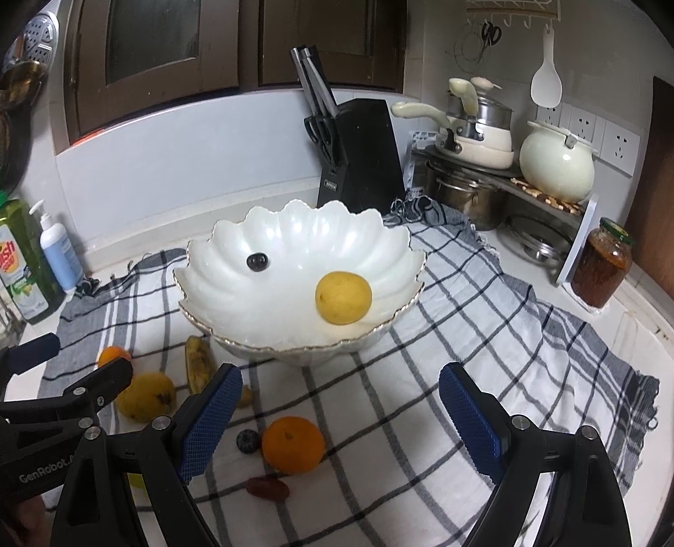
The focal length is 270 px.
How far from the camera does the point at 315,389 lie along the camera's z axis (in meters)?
0.240

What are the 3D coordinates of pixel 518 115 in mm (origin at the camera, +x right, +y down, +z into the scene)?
(418, -377, 456)

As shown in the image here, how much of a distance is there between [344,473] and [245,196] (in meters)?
0.482

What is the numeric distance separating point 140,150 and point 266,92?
0.815 feet

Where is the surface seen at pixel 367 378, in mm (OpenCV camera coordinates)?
(30, 101, 251)

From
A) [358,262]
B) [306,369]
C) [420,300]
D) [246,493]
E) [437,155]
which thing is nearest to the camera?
[246,493]

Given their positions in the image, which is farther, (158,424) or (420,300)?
(420,300)

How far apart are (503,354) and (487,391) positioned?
0.061 metres

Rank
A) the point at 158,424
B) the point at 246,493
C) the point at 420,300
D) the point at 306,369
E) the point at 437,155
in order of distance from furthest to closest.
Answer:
the point at 437,155
the point at 420,300
the point at 306,369
the point at 246,493
the point at 158,424

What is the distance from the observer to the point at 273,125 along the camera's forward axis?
0.450 meters

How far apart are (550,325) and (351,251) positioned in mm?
311

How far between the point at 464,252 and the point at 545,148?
0.251 metres

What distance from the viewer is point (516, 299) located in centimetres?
33.1

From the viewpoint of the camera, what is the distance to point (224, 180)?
46.6 cm

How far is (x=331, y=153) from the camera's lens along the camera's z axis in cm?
43.4

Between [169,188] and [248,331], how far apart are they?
332 millimetres

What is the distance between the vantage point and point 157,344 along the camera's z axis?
27.0 centimetres

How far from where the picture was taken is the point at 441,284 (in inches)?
14.53

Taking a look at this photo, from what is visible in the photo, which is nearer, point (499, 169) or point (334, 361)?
point (334, 361)

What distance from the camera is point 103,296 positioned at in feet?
1.035

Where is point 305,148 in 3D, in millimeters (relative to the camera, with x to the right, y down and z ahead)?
(-63, -250, 505)

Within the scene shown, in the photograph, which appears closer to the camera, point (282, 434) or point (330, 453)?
point (282, 434)

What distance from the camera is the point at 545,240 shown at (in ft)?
1.433
